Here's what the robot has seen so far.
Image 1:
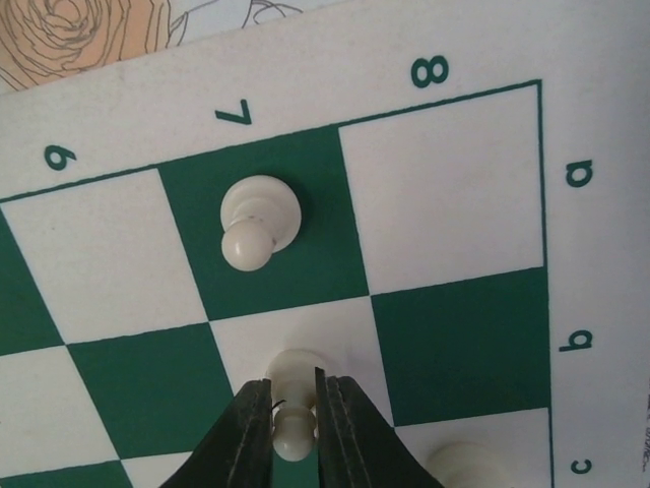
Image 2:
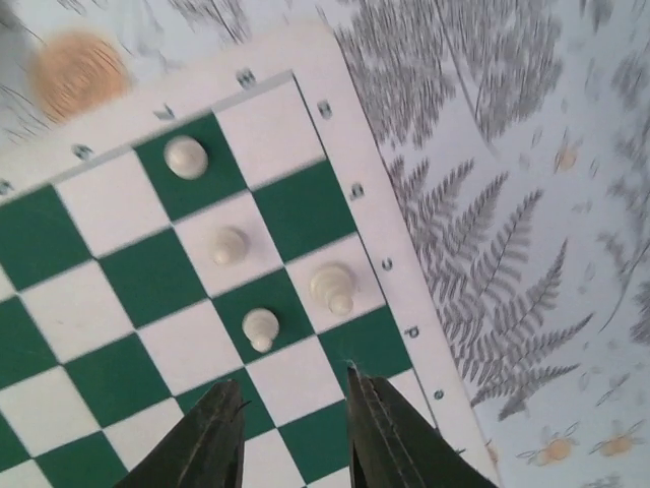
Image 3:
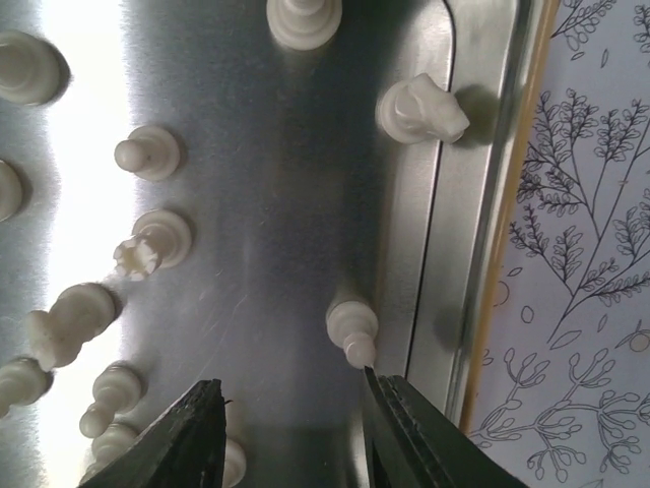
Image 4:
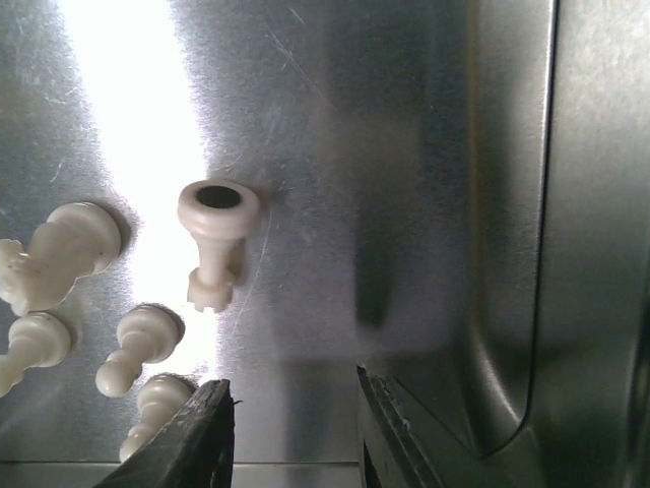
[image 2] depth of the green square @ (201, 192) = 7.3 in
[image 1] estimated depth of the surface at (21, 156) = 3.3 in
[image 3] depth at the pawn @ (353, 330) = 5.2 in
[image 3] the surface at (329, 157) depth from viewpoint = 5.1 in
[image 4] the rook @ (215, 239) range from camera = 3.7 in
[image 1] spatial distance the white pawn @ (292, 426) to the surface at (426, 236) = 1.8 in
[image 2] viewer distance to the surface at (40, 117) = 6.7 in
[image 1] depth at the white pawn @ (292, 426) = 3.4 in
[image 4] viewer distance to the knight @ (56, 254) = 3.4 in
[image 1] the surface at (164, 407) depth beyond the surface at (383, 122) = 0.9 in
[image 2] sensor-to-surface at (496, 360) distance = 8.9 in
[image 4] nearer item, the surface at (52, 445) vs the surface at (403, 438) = the surface at (403, 438)
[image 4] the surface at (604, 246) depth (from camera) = 2.9 in
